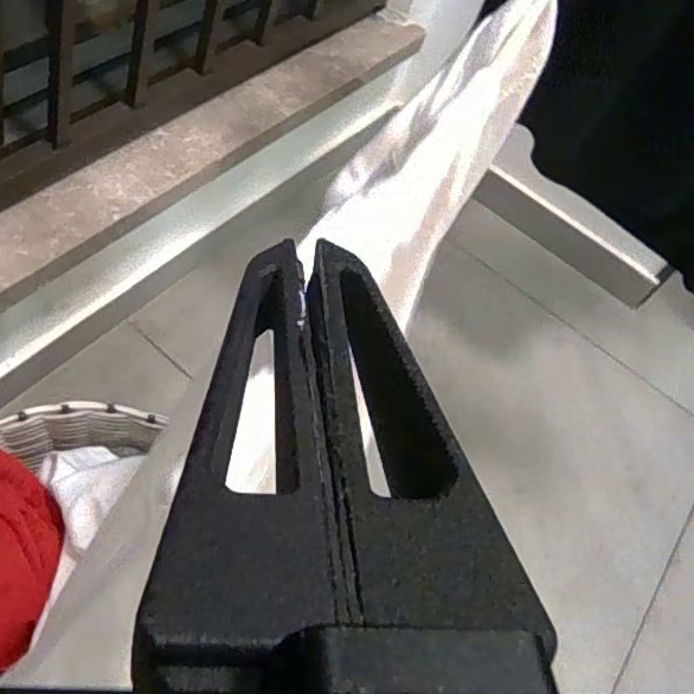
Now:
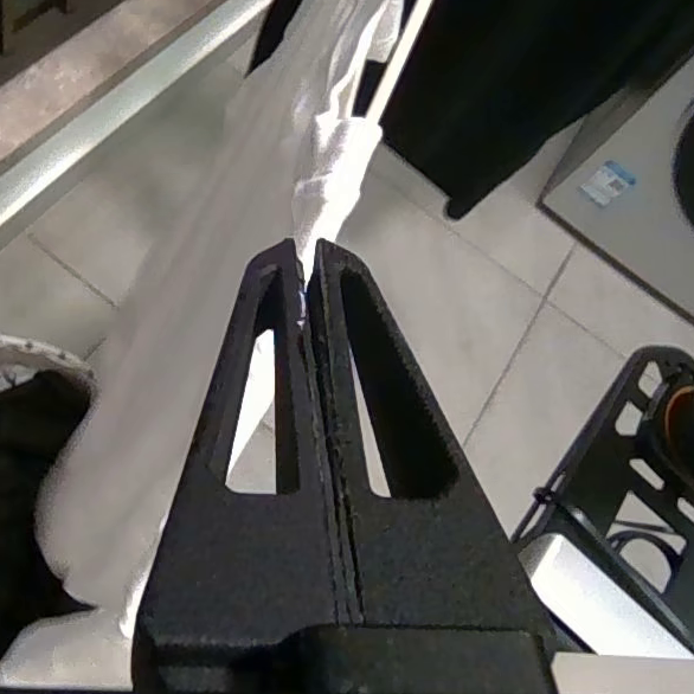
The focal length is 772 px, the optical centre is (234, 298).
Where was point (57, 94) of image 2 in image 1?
[185, 156]
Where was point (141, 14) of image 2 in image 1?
[275, 88]
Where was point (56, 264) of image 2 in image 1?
[162, 358]
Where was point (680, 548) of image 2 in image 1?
out of view
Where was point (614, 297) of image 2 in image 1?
out of view
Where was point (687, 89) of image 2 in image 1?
out of view
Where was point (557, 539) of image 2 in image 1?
out of view
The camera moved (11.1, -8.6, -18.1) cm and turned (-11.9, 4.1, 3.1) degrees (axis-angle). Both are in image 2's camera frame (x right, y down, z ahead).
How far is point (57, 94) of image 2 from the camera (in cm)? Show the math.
Match in image 1: (185, 156)
Lens distortion: small
Without the rotation = (185, 156) rotated by (11.9, -4.1, -3.1) degrees = (111, -16)
Shift in y = -16 - 94 = -110 px
Pixels from centre = -16 - 298 = -314 px
Depth = (focal length × move down - pixels from centre × move ahead) / shift = (772 × (-8.6) - (-314) × (-18.1)) / (-110) = (-6639.2 - 5683.4) / (-110) = -12322.6 / (-110) = 112.0 cm
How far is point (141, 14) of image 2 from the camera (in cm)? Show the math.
Match in image 1: (275, 88)
Lens distortion: small
Without the rotation = (275, 88) rotated by (11.9, -4.1, -3.1) degrees = (204, -98)
Shift in y = -98 - 14 = -112 px
Pixels from centre = -98 - 298 = -396 px
Depth = (focal length × move down - pixels from centre × move ahead) / shift = (772 × (-8.6) - (-396) × (-18.1)) / (-112) = (-6639.2 - 7167.6) / (-112) = -13806.8 / (-112) = 123.3 cm
